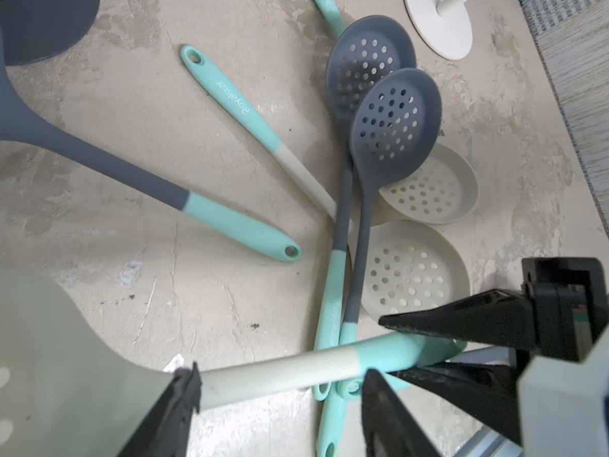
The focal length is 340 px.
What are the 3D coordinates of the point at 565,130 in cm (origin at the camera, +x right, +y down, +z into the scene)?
(45.8, -16.5, 62.6)

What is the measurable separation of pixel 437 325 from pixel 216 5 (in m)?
0.30

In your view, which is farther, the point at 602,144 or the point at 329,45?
the point at 602,144

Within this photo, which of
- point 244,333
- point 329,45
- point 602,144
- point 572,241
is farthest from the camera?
point 602,144

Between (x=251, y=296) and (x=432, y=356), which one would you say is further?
(x=251, y=296)

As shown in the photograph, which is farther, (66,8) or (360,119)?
(360,119)

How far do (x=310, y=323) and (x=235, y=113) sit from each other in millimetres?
176

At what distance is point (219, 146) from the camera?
0.901 feet

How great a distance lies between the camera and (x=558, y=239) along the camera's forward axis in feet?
1.77

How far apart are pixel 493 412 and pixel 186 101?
27.2 cm

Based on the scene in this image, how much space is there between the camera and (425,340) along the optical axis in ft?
0.70

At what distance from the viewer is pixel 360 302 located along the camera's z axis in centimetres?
31.2

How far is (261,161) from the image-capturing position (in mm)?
294

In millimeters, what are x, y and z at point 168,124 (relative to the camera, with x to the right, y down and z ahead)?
(-106, -76, 254)

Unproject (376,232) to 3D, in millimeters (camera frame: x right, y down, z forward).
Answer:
(67, 2, 340)

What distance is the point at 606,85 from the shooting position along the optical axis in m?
0.62

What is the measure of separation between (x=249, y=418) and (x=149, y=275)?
0.392ft

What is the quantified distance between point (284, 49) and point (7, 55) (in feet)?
0.73

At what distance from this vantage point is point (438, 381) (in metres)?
0.20

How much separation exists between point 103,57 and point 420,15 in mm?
408

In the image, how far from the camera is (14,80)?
20.4 centimetres

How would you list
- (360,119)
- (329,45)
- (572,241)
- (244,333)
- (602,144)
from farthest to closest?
(602,144) → (572,241) → (329,45) → (360,119) → (244,333)

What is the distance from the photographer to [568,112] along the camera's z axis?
0.67 m
